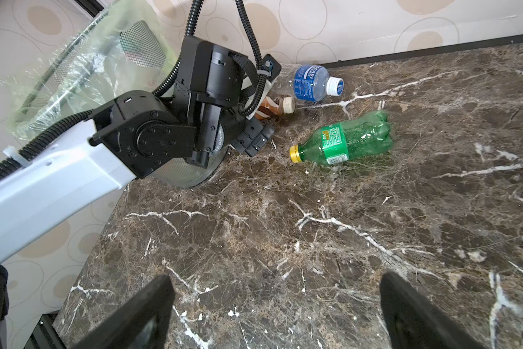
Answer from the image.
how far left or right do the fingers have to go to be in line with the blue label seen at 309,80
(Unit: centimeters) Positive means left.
-6.7
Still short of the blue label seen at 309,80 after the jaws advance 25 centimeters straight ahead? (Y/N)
Y.
